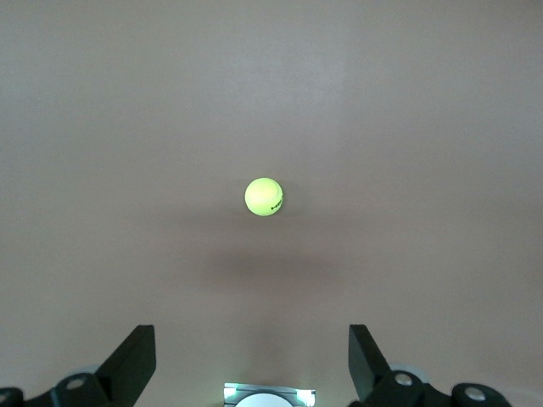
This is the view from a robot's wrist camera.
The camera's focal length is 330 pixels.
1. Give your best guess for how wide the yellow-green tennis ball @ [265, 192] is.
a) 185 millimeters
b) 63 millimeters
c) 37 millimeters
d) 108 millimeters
b
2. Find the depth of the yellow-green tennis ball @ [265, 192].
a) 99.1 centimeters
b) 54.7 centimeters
b
